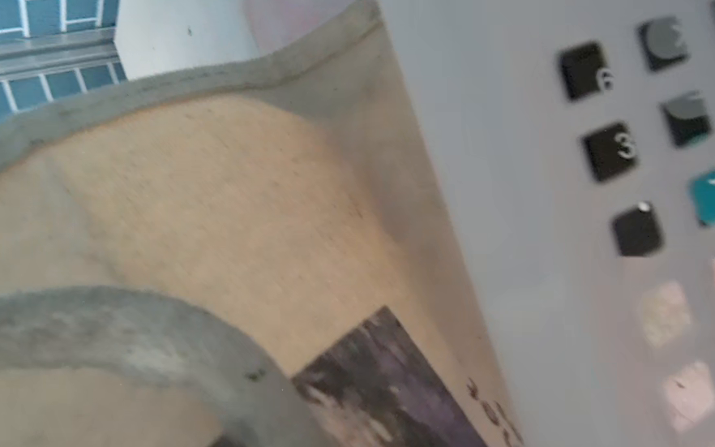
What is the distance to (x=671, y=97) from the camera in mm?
75

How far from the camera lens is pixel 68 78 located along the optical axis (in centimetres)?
72.3

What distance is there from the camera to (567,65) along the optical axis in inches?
2.80

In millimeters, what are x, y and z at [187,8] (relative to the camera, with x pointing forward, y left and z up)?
(447, 137, 163)

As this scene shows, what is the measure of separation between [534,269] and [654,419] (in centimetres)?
2.4

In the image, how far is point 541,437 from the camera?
0.247ft

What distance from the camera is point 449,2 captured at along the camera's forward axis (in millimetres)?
70

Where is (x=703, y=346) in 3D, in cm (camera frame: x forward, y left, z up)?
(7.3, -4.7, -1.5)

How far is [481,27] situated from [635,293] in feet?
0.12

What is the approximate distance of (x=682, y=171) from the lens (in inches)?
2.93

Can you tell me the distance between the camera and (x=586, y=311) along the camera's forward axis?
70 millimetres

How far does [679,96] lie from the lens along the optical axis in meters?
0.07

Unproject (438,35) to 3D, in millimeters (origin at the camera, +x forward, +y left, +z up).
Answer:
(71, -11, 23)

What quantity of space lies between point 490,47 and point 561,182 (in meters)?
0.02

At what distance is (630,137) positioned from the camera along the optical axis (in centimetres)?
7.3
